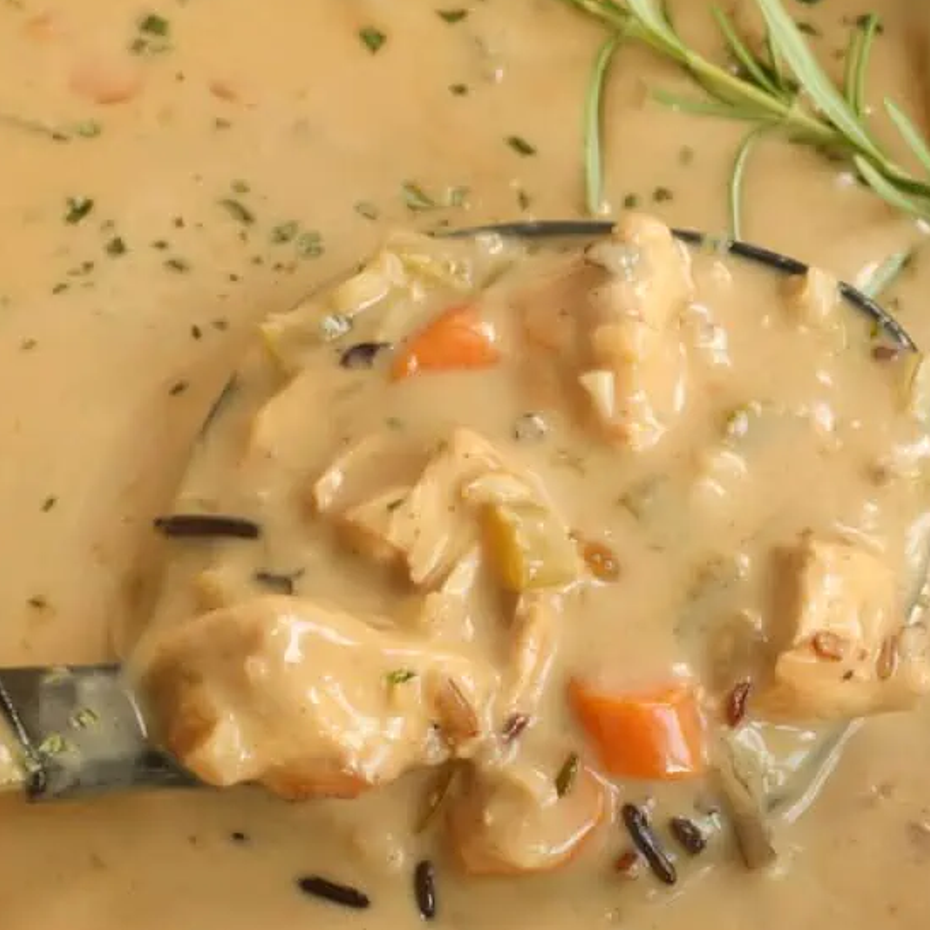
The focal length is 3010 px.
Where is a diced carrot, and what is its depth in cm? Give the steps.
Location: (542, 833)
Edges: (455, 852), (614, 808)
Span in pixels = √((614 − 455)² + (852 − 808)²) = 165 px
Physical span ≈ 1.9 cm
Distance = focal length × physical span ÷ span in pixels = 3010 × 1.9 ÷ 165 = 34.7 cm
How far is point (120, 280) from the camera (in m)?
0.401
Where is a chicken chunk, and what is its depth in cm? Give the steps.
Location: (307, 700)
Edges: (147, 687), (486, 711)
Span in pixels = √((486 − 147)² + (711 − 687)²) = 340 px
Physical span ≈ 3.9 cm
Distance = focal length × physical span ÷ span in pixels = 3010 × 3.9 ÷ 340 = 34.5 cm
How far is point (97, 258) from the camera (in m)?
0.403
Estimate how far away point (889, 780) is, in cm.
36.4
